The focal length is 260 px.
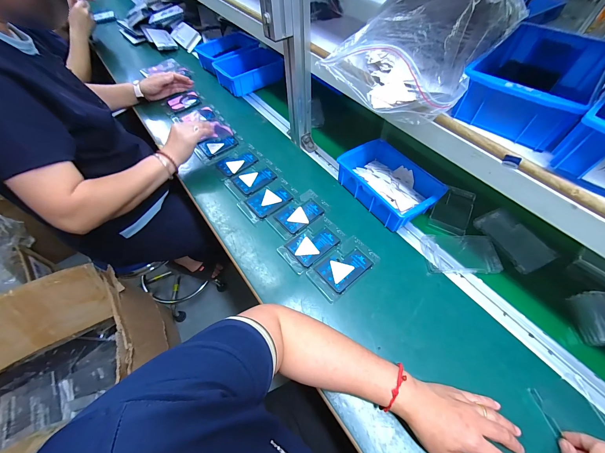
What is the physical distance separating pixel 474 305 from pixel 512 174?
0.751ft

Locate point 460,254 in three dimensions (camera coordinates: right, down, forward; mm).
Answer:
(307, 54, 499)

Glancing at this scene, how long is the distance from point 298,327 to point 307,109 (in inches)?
18.96

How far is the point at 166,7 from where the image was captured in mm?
987

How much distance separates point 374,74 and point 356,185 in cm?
20.7

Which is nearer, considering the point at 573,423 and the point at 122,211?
the point at 573,423

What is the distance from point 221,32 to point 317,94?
1.789 feet

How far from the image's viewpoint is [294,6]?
0.438m

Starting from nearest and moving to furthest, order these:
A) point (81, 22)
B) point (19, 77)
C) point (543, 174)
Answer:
point (543, 174) → point (19, 77) → point (81, 22)

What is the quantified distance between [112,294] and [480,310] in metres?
0.896

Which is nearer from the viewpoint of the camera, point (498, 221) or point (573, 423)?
point (573, 423)

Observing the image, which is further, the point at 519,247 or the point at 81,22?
the point at 81,22

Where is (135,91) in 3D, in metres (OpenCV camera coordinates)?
(-0.478, -0.389, 0.739)

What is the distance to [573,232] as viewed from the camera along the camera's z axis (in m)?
0.311

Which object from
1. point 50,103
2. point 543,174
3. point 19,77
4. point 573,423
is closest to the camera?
point 543,174

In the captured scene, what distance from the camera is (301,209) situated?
0.559 meters

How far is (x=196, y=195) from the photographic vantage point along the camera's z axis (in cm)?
58.7

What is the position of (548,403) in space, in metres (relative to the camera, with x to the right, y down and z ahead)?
(0.343, 0.246, 0.358)

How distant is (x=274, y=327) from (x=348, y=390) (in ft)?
0.425

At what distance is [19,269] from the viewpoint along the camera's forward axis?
34.69 inches

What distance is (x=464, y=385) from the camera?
382 mm

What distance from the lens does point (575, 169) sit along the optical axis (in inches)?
11.00

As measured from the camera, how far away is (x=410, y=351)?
1.340 feet
